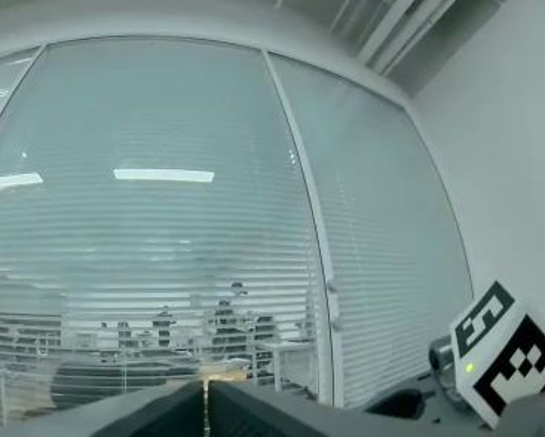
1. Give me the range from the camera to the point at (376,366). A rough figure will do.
0.61 meters
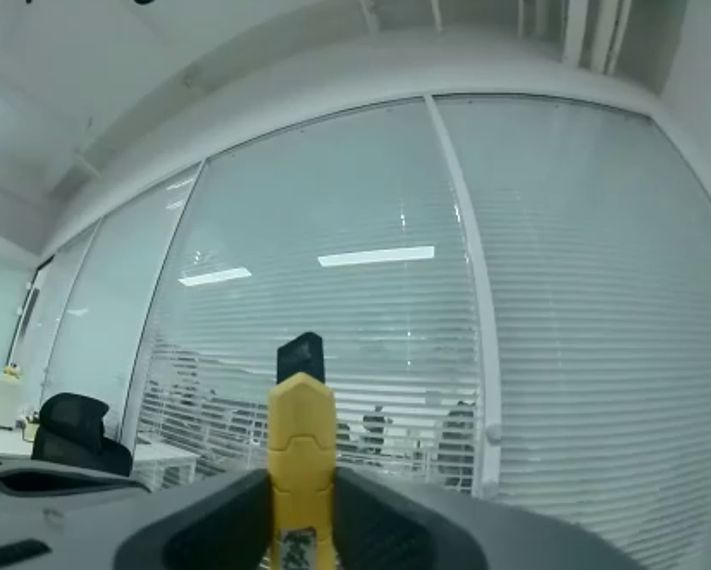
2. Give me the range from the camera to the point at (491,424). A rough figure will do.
0.43 meters
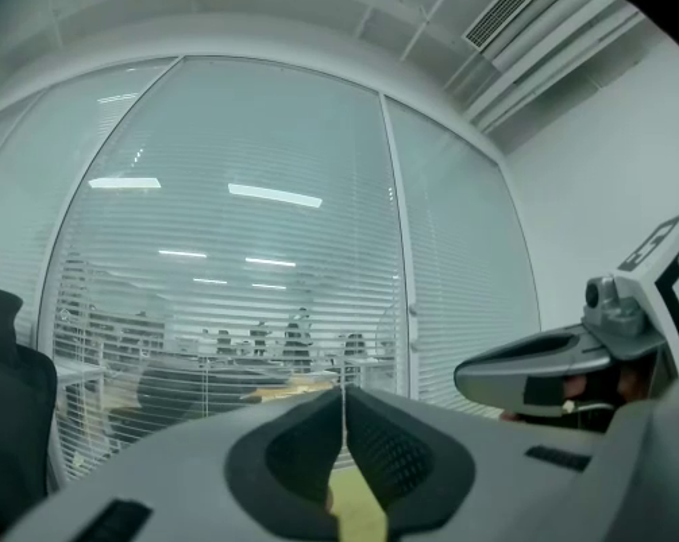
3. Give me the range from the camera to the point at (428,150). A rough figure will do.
0.90 meters
